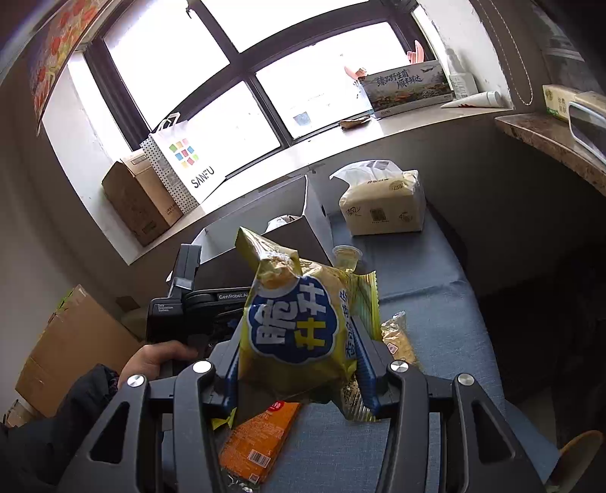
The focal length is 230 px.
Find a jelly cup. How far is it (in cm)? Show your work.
Pixel: (346, 258)
Opposite edges: (332, 253), (358, 261)
Apparent size = √((358 - 332)² + (261 - 253)²) = 27 px
Actual size ≈ 4.1 cm
Depth = focal length × actual size / apparent size = 230 × 4.1 / 27 = 34.9 cm
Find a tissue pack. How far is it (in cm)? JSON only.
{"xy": [382, 205], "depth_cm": 34.6}
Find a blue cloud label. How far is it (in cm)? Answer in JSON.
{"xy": [299, 322], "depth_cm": 8.6}
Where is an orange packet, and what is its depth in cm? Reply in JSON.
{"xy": [257, 444], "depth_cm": 18.8}
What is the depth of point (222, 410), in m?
0.06
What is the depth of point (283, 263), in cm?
9.9
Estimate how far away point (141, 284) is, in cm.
92.8
